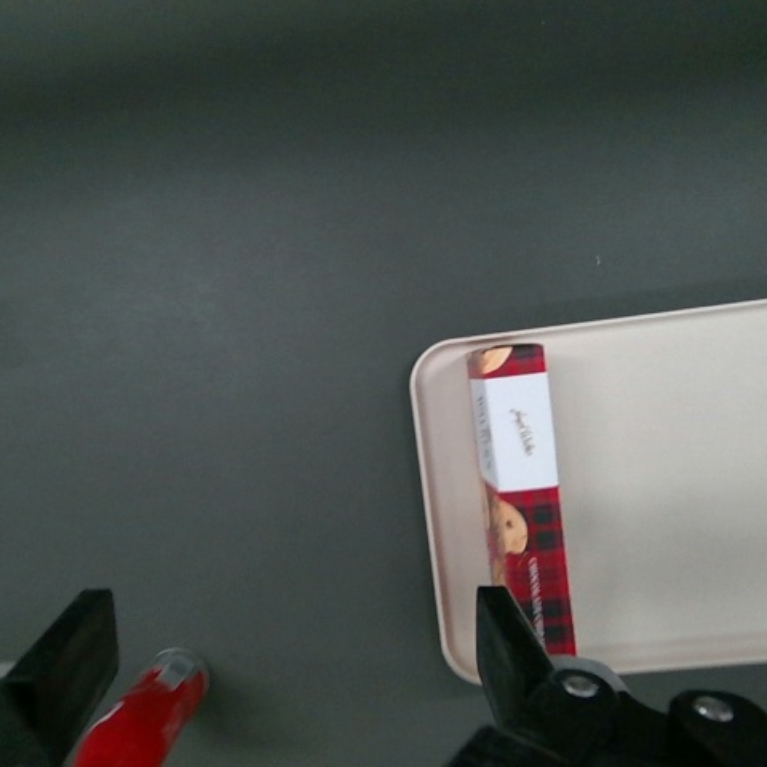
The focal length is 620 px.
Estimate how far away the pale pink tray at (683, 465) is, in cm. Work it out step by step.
True size ~ 26.0 cm
Edges: (624, 317), (658, 667)
Size in pixels = sqrt((658 - 624)**2 + (667 - 317)**2) = 352 px
Distance = focal length * true size / size in pixels = 620 * 26.0 / 352 = 45.8 cm
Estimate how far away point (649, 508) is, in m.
0.455
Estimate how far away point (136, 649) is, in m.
0.494
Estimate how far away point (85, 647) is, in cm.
13.1
